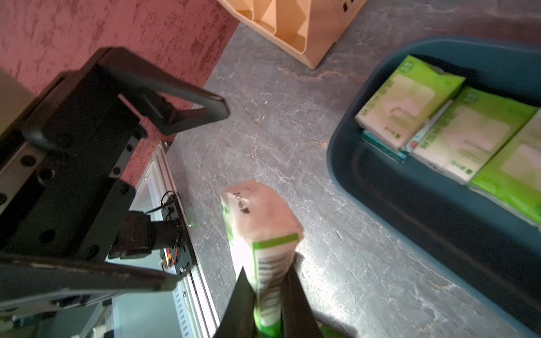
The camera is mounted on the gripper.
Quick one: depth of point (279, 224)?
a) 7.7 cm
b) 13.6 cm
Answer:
a
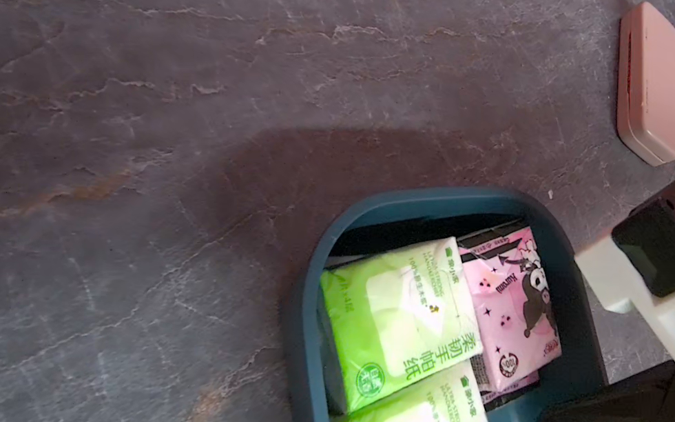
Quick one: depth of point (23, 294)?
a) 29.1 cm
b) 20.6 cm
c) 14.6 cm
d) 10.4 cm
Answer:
b
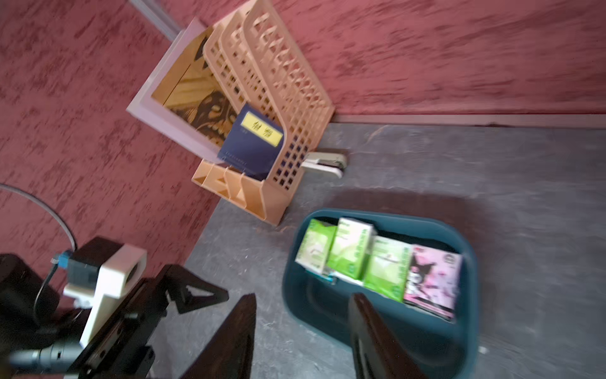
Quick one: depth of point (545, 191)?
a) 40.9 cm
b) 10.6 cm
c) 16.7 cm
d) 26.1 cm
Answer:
d
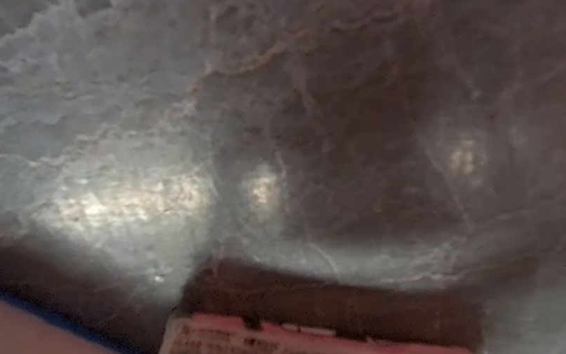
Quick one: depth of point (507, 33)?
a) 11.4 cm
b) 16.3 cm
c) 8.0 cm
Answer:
c
